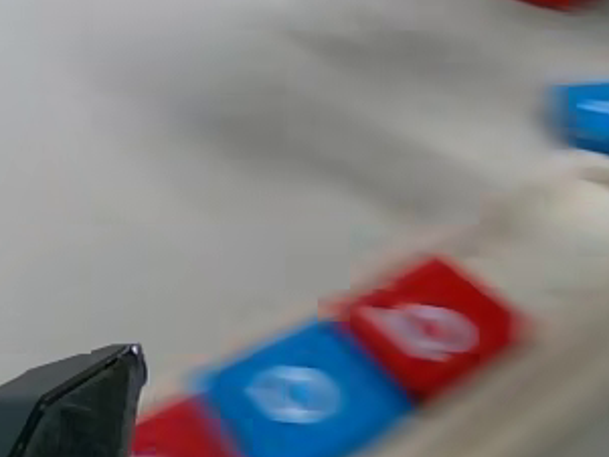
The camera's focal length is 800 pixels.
**Question:** Tell me how far it is between the point at [520, 126] and the point at [433, 128]. Report lengths in millimetres. Roughly is fine. Just the number.
**Answer:** 25

**Question:** What distance separates the point at [567, 19] from the point at [1, 439]? Report lengths in millimetres. Roughly is fine. Just the number.
**Answer:** 264

**Question:** The point at [502, 298] from the point at [336, 193], distance? Report lengths in millimetres. Roughly is fine. Just the number.
**Answer:** 58

**Question:** If I'm looking through this camera, how far away is the point at [336, 193]? Report lengths in millimetres. Roughly is fine. Just the number.
**Answer:** 214

**Question:** In this picture, how far from the camera is the point at [472, 11]? Report lengths in millimetres. Roughly is fine. Just the number.
**Answer:** 295

